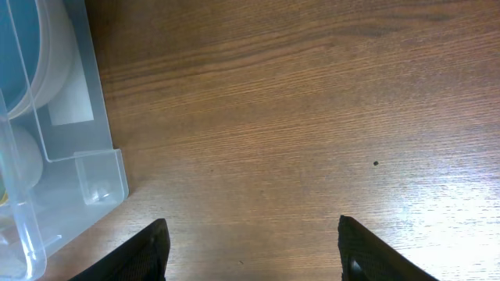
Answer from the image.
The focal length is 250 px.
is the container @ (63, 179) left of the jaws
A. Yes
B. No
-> A
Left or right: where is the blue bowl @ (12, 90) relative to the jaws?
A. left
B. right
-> A
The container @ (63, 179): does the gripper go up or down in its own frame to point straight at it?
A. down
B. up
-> A
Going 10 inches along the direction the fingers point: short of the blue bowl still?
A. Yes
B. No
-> B
